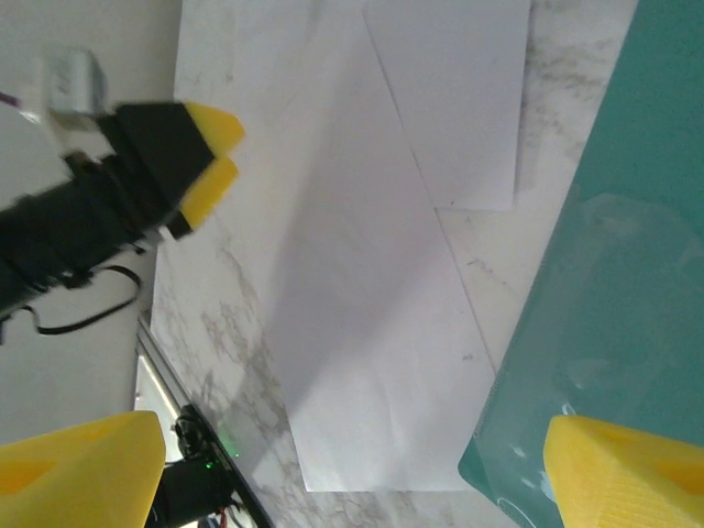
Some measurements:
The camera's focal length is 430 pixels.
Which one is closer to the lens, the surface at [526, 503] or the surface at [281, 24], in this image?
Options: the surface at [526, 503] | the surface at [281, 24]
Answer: the surface at [526, 503]
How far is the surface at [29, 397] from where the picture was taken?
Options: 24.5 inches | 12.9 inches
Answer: 24.5 inches
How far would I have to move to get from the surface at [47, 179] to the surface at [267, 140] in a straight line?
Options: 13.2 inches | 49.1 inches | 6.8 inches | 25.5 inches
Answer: 13.2 inches
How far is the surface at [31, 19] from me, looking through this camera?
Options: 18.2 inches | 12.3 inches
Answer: 18.2 inches
